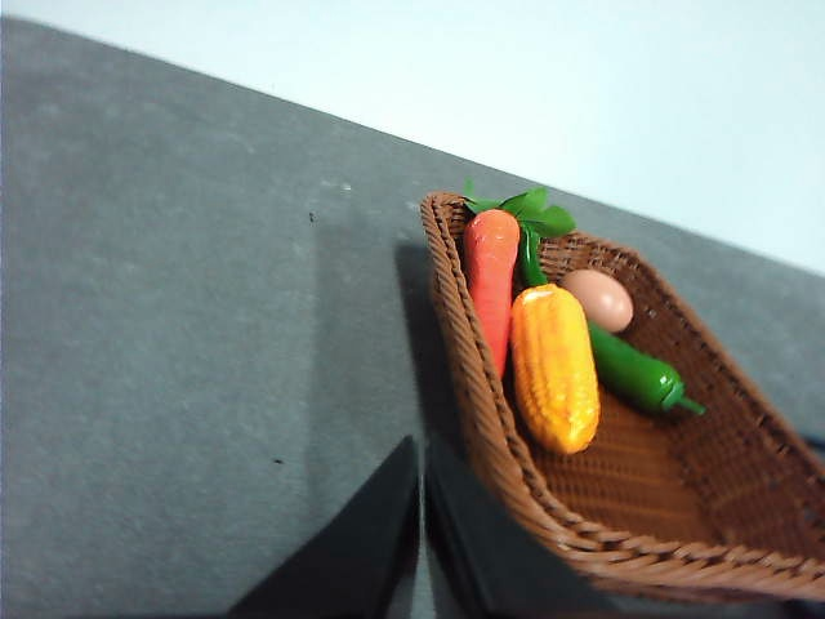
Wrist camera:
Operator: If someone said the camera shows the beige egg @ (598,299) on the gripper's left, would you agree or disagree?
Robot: disagree
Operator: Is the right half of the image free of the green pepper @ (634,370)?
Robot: no
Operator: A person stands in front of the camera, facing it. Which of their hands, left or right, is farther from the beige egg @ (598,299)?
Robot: right
